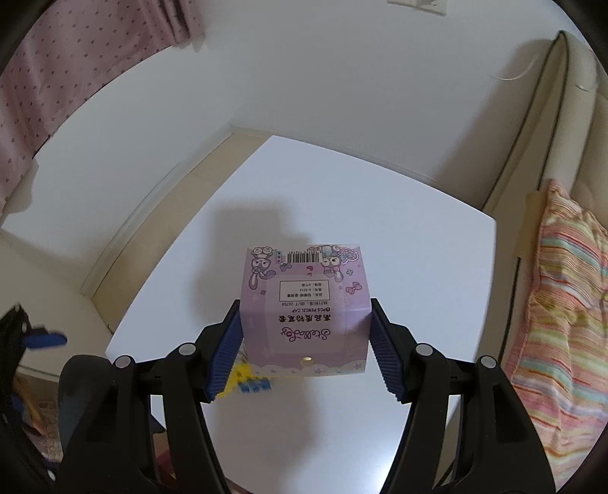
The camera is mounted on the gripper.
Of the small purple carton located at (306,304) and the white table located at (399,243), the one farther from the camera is the white table.
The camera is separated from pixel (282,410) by 16.0 cm.
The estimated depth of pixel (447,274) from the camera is 20.5 cm.
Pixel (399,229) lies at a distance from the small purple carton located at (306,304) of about 16.9 cm.
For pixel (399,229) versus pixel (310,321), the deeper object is pixel (399,229).
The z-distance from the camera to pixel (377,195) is 25.8 cm.
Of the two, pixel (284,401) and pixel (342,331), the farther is pixel (284,401).
